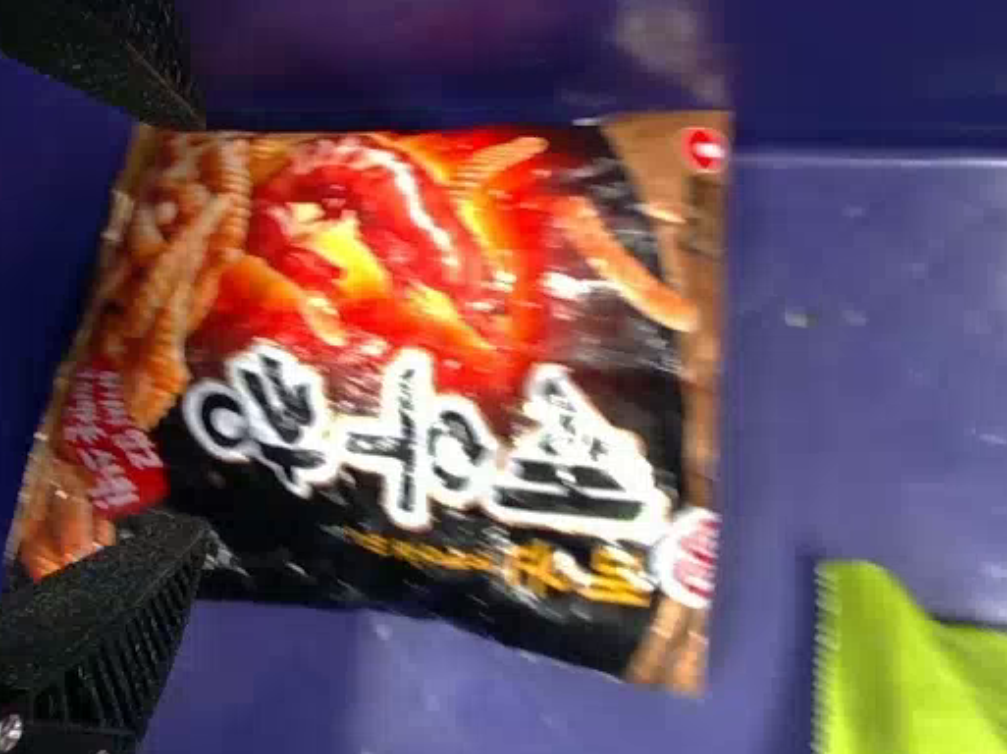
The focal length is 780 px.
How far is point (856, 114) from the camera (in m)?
0.234
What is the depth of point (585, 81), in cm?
23.0
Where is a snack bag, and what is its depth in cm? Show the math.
Pixel: (444, 268)
Endpoints: (357, 602), (438, 132)
Span in the image = √((438 - 357)² + (602 - 132)²) = 477 px
Actual span ≈ 13.9 cm
Distance from the camera = focal length × actual span / span in the image = 780 × 13.9 / 477 = 22.7 cm
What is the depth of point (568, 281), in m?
0.212
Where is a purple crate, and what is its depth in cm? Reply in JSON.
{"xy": [954, 387], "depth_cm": 22.7}
